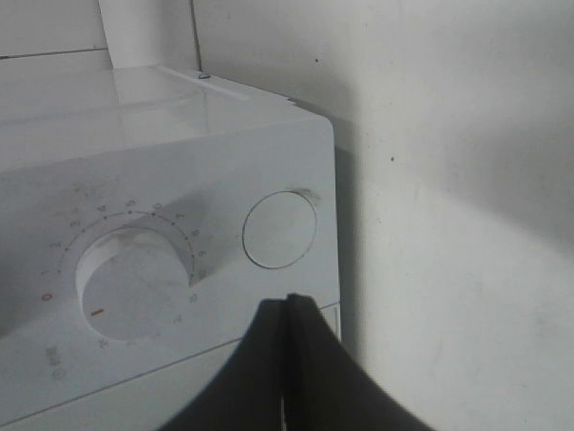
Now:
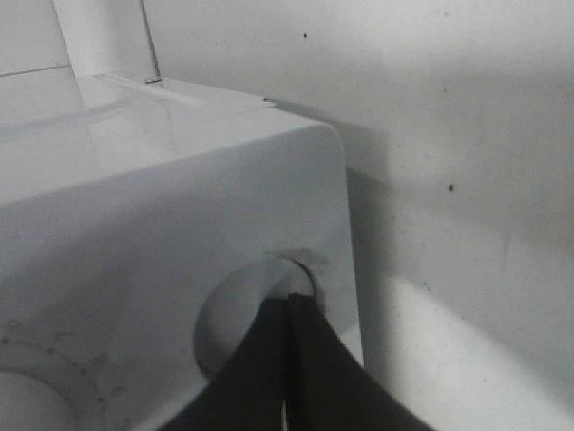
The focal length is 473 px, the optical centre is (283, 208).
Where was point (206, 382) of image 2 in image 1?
[246, 258]
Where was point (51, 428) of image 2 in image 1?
[177, 256]
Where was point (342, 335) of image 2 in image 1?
[325, 245]
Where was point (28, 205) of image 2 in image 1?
[172, 146]
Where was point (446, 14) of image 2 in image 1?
[393, 63]
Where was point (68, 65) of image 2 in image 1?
[105, 48]
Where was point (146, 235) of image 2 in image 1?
[224, 169]
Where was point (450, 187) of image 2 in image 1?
[392, 159]
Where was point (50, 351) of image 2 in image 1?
[173, 224]
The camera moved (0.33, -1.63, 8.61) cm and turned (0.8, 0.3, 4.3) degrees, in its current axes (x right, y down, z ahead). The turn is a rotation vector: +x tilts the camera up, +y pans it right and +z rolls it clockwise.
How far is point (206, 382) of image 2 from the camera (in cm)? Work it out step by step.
Match in image 1: (246, 258)
Lens distortion: small
With the camera's turn undone = (246, 258) rotated by (-0.8, -0.3, -4.3) degrees = (248, 267)
Disparity in y = 267 - 382 = -115 px
Pixels from centre = 267 - 208 = 59 px
Depth = (focal length * move down - pixels from centre * move ahead) / disparity = (473 * (-1.63) - 59 * 8.61) / (-115) = (-770.99 - 507.99) / (-115) = -1278.98 / (-115) = 11.1 cm
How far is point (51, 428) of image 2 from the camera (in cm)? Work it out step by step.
Match in image 1: (177, 256)
Lens distortion: small
With the camera's turn undone = (177, 256) rotated by (-0.8, -0.3, -4.3) degrees = (178, 271)
Disparity in y = 271 - 428 = -157 px
Pixels from centre = 271 - 208 = 63 px
Depth = (focal length * move down - pixels from centre * move ahead) / disparity = (473 * (-1.63) - 63 * 8.61) / (-157) = (-770.99 - 542.43) / (-157) = -1313.42 / (-157) = 8.4 cm
